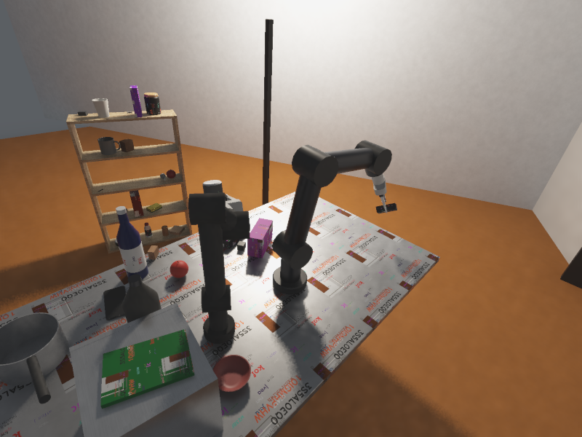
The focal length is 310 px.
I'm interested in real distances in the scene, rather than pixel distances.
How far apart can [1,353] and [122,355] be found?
50.7 cm

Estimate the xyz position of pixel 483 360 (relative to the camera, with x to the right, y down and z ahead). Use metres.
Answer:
(1.084, 0.797, 1.741)

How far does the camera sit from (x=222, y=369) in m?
0.906

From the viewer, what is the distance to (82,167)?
1935mm

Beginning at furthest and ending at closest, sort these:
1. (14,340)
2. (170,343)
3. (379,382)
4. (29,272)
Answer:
(29,272) > (379,382) > (14,340) > (170,343)

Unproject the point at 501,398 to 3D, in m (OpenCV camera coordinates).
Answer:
(1.066, 0.908, 1.565)

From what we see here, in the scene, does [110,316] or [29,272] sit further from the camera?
[29,272]

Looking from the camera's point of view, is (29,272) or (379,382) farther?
(29,272)

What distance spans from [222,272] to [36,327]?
0.622m

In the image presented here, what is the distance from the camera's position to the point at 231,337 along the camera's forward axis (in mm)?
1003

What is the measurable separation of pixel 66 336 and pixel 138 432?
568mm

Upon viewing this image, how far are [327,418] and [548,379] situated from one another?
1247mm

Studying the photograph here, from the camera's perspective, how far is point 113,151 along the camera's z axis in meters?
2.021

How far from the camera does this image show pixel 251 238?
130.6 centimetres

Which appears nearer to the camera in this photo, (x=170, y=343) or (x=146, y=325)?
(x=170, y=343)

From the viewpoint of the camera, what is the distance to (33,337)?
958 mm

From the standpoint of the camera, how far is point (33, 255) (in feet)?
7.310

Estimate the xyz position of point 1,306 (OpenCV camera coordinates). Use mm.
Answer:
(-1725, 522, 1839)

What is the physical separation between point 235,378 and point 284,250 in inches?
16.80

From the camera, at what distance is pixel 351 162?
1080 millimetres

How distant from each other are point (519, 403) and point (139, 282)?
1871 mm

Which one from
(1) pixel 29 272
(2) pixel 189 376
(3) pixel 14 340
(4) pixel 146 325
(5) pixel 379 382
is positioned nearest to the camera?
(2) pixel 189 376

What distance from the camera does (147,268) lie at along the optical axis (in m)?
1.219
